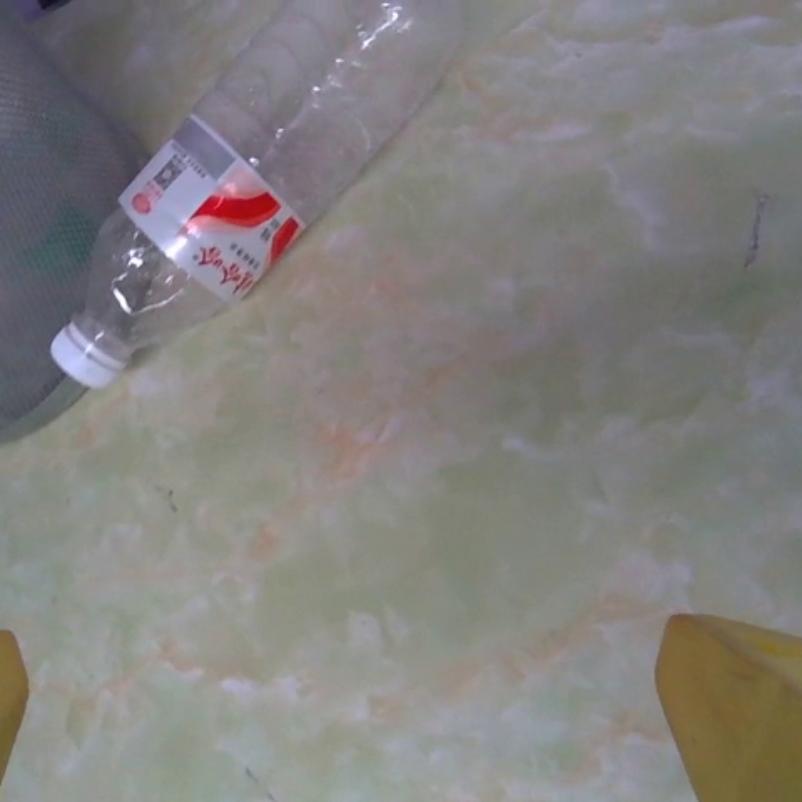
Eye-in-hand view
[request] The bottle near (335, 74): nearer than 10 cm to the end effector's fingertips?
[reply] No.
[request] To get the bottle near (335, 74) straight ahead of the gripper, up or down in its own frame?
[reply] Up.
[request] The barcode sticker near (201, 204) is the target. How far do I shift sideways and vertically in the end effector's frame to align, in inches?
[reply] Left 2.0 in; up 1.4 in.
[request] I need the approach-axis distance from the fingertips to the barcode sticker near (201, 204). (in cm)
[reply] 19.6 cm.
